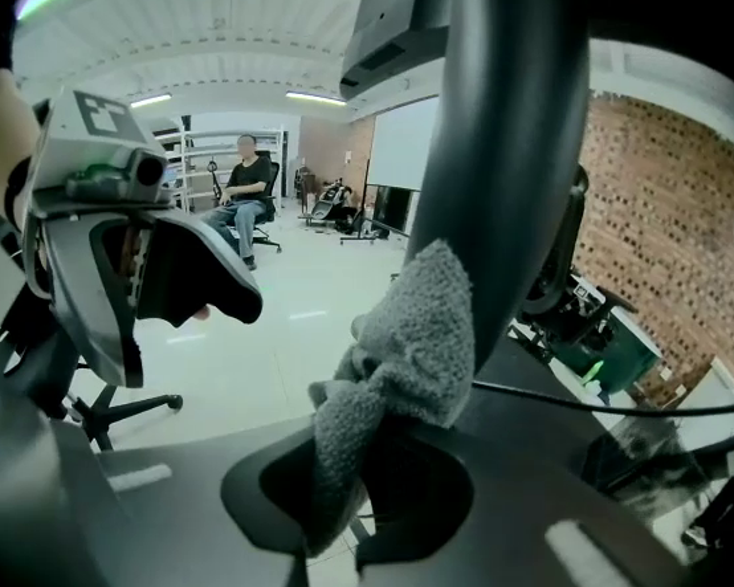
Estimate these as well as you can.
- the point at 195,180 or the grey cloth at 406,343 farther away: the point at 195,180
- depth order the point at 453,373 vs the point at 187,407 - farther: the point at 187,407
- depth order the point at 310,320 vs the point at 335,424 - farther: the point at 310,320
